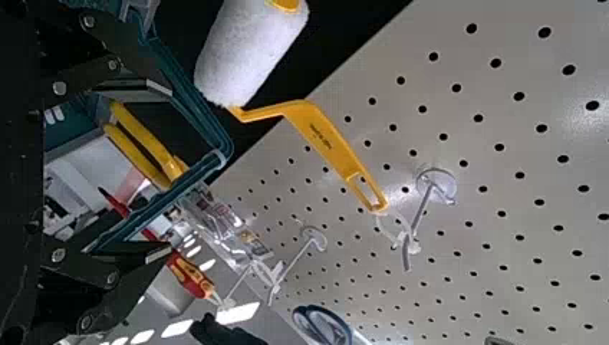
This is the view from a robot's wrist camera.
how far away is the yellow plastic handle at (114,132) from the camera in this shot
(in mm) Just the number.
308
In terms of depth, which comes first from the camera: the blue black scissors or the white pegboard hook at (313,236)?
blue black scissors
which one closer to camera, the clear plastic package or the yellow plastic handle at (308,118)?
yellow plastic handle
